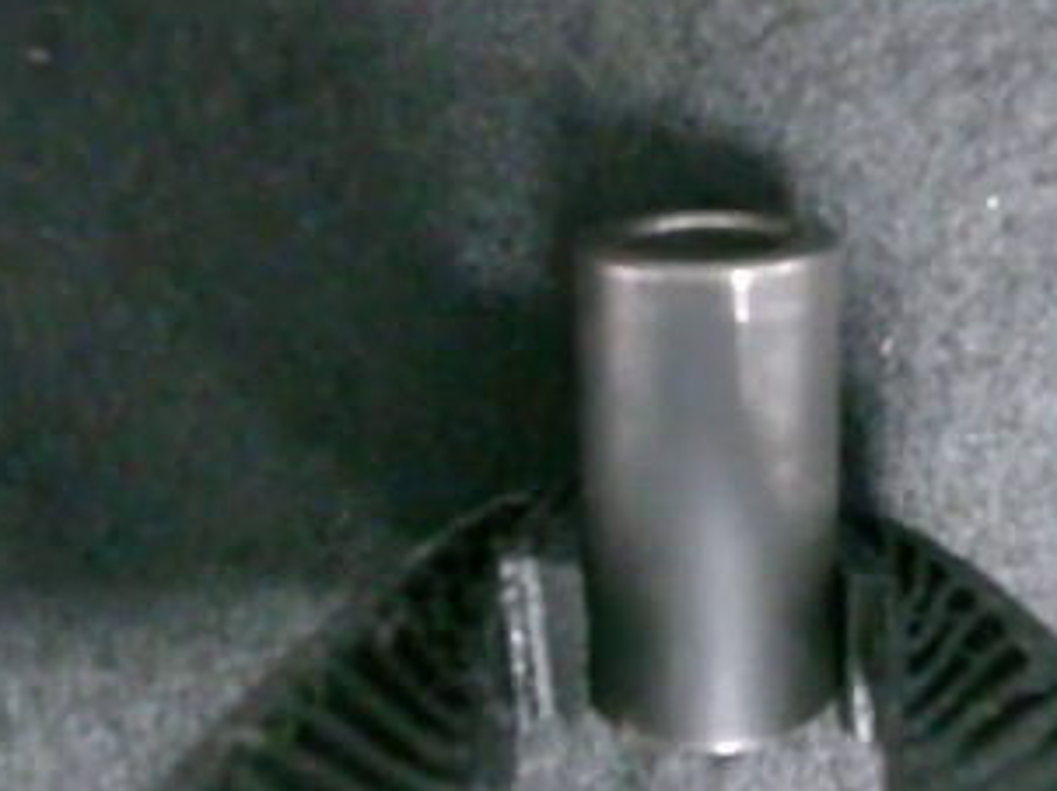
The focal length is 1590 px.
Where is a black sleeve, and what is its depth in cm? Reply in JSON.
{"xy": [701, 418], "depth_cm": 10.7}
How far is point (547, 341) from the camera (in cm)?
12.4
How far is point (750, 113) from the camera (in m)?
0.122
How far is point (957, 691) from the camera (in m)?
0.101
